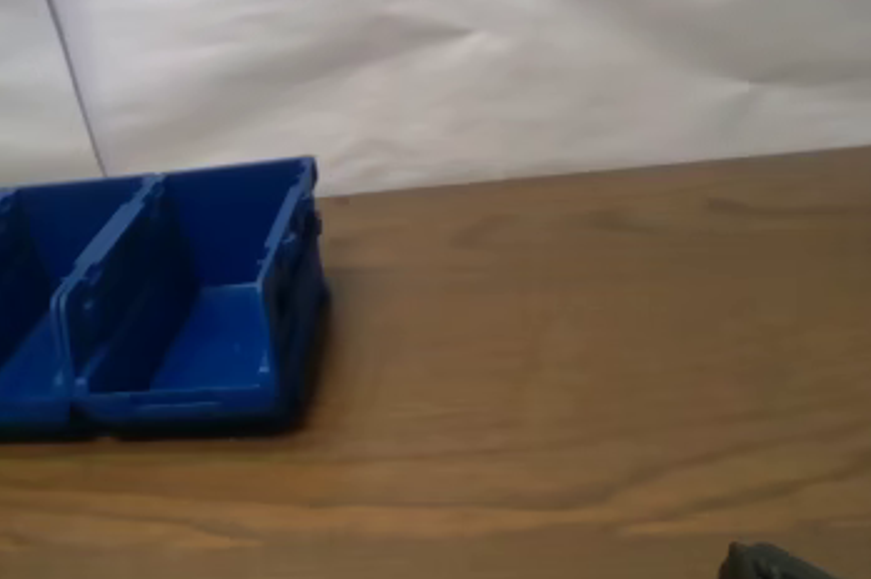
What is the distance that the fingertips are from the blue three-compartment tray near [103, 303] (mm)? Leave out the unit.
324
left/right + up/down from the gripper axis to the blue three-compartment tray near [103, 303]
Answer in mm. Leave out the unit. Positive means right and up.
[-124, -119]
